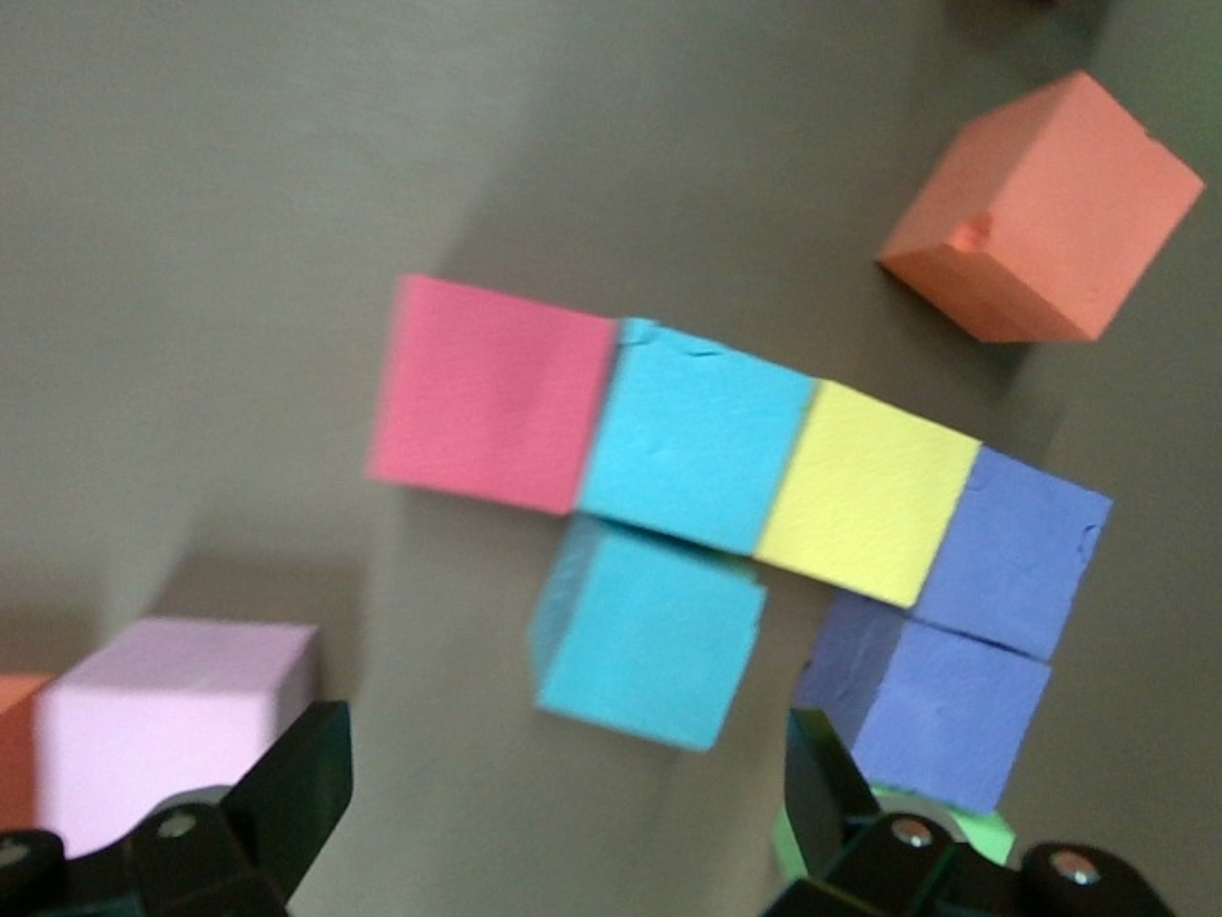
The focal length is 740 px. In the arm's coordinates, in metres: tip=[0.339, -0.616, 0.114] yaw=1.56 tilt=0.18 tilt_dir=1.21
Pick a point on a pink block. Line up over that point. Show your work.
Pink block: pixel (493, 377)
Spot straight below the gripper: (541, 605)
Error right in the image ≈ -0.013 m
Error up in the image ≈ 0.081 m
Image right, in the arm's axes = (cos(yaw), sin(yaw)) = (cos(1.56), sin(1.56)) = (0.011, 1.000)
Image up, in the arm's axes = (-sin(yaw), cos(yaw)) = (-1.000, 0.011)
Move = error right × image right + error up × image up = -0.013 × (0.011, 1.000) + 0.081 × (-1.000, 0.011) = (-0.081, -0.012) m
New position = tip + move = (0.339, -0.616) + (-0.081, -0.012) = (0.258, -0.628) m
Length of the move = √((-0.081)² + (-0.012)²) = 0.082 m
Lined up to begin with (within 0.02 m)? 0.082 ≥ 0.02, so no
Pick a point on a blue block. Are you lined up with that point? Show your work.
Blue block: pixel (701, 419)
Spot straight below the gripper: (541, 605)
Error right in the image ≈ 0.047 m
Error up in the image ≈ 0.067 m
Image right, in the arm's axes = (cos(yaw), sin(yaw)) = (cos(1.56), sin(1.56)) = (0.011, 1.000)
Image up, in the arm's axes = (-sin(yaw), cos(yaw)) = (-1.000, 0.011)
Move = error right × image right + error up × image up = 0.047 × (0.011, 1.000) + 0.067 × (-1.000, 0.011) = (-0.066, 0.048) m
New position = tip + move = (0.339, -0.616) + (-0.066, 0.048) = (0.273, -0.568) m
Length of the move = √((-0.066)² + 0.048²) = 0.082 m
Lined up (within 0.02 m)? 0.082 ≥ 0.02, so no
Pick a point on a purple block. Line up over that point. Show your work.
Purple block: pixel (930, 707)
Spot straight below the gripper: (541, 605)
Error right in the image ≈ 0.130 m
Error up in the image ≈ -0.036 m
Image right, in the arm's axes = (cos(yaw), sin(yaw)) = (cos(1.56), sin(1.56)) = (0.011, 1.000)
Image up, in the arm's axes = (-sin(yaw), cos(yaw)) = (-1.000, 0.011)
Move = error right × image right + error up × image up = 0.130 × (0.011, 1.000) + (-0.036) × (-1.000, 0.011) = (0.037, 0.130) m
New position = tip + move = (0.339, -0.616) + (0.037, 0.130) = (0.376, -0.486) m
Length of the move = √(0.037² + 0.130²) = 0.135 m
Lined up to begin with (within 0.02 m)? 0.135 ≥ 0.02, so no
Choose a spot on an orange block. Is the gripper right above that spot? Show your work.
Orange block: pixel (1051, 205)
Spot straight below the gripper: (541, 605)
Error right in the image ≈ 0.163 m
Error up in the image ≈ 0.131 m
Image right, in the arm's axes = (cos(yaw), sin(yaw)) = (cos(1.56), sin(1.56)) = (0.011, 1.000)
Image up, in the arm's axes = (-sin(yaw), cos(yaw)) = (-1.000, 0.011)
Move = error right × image right + error up × image up = 0.163 × (0.011, 1.000) + 0.131 × (-1.000, 0.011) = (-0.129, 0.164) m
New position = tip + move = (0.339, -0.616) + (-0.129, 0.164) = (0.210, -0.452) m
Length of the move = √((-0.129)² + 0.164²) = 0.209 m
Lined up (within 0.02 m)? 0.209 ≥ 0.02, so no
